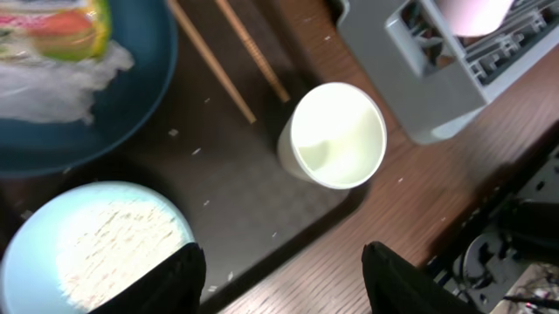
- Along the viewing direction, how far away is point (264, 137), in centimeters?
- About 27.7 centimeters.
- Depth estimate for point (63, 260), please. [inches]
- 8.6 inches.
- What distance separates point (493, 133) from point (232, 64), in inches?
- Roughly 12.9 inches.
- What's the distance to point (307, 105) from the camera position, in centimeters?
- 20.7 centimeters, roughly.
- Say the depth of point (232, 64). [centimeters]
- 27.6 centimeters, roughly.
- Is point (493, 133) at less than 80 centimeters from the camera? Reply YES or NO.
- YES
